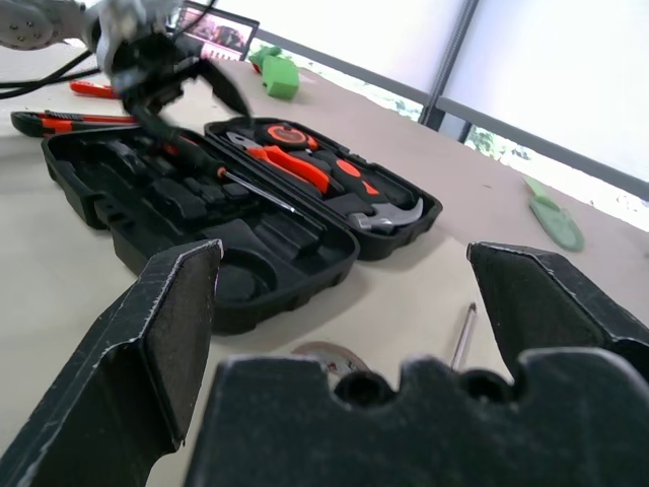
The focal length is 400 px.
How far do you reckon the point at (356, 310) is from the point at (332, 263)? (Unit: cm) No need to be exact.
It's about 4 cm.

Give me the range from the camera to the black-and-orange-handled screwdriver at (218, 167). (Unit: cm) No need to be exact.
About 35 cm from the camera.

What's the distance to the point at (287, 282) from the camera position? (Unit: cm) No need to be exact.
Around 25 cm.

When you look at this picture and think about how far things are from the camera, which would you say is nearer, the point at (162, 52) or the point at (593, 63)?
The nearer one is the point at (162, 52).

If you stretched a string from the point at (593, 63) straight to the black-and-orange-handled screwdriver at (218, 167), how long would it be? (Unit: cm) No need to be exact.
Roughly 76 cm.

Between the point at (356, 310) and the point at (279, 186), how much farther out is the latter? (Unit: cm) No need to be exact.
By about 6 cm.

